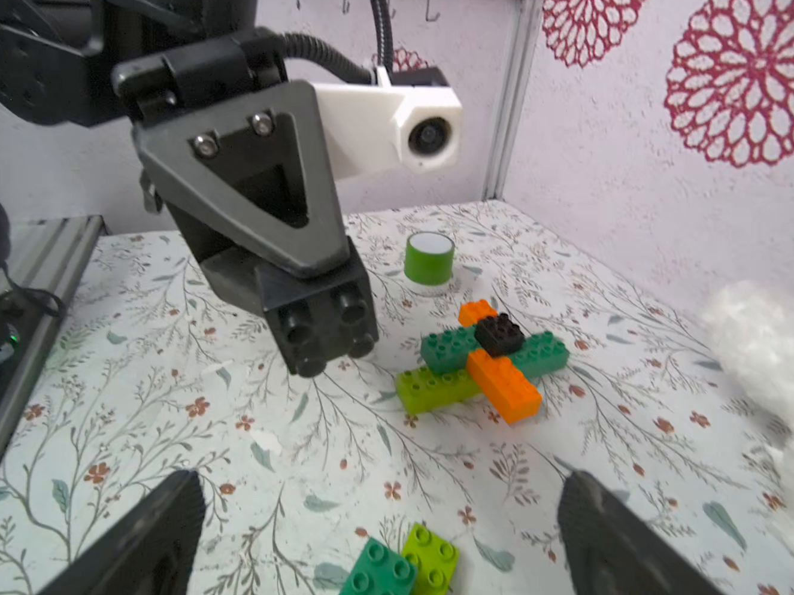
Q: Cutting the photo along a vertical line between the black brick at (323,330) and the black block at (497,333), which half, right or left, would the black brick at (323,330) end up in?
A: Left.
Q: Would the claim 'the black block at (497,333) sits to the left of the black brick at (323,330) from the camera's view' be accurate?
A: No.
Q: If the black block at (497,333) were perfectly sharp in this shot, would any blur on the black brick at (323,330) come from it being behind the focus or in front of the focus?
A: In front of the focus.
